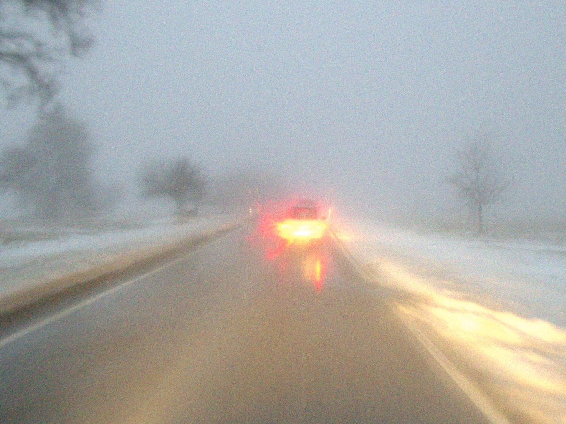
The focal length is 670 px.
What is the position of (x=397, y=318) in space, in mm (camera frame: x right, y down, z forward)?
(1540, 1361, 8946)

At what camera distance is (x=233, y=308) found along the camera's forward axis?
968cm

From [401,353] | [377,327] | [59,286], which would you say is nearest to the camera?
[401,353]

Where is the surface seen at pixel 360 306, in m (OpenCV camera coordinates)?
(1.16, 1.34, 9.90)

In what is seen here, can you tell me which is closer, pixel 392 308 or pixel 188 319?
pixel 188 319

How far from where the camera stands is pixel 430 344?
7357mm

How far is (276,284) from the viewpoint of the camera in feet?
41.1

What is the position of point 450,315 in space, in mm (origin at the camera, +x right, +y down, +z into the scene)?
(2273, 1346, 8975)

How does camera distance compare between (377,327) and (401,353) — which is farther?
(377,327)

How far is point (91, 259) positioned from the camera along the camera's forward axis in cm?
1678

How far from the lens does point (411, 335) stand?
25.5 feet

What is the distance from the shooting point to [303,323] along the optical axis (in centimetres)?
845

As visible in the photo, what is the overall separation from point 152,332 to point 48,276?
535 centimetres

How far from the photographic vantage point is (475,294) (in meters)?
10.8

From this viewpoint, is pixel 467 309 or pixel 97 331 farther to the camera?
pixel 467 309

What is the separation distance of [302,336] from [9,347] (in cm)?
316

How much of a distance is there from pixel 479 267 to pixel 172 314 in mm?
11260

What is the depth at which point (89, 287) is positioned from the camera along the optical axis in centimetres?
1214

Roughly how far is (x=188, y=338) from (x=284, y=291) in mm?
4136

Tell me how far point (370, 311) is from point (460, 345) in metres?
2.43

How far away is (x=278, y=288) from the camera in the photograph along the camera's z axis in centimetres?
1208

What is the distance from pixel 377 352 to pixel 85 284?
742 cm

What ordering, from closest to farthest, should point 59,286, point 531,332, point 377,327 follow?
point 531,332 → point 377,327 → point 59,286
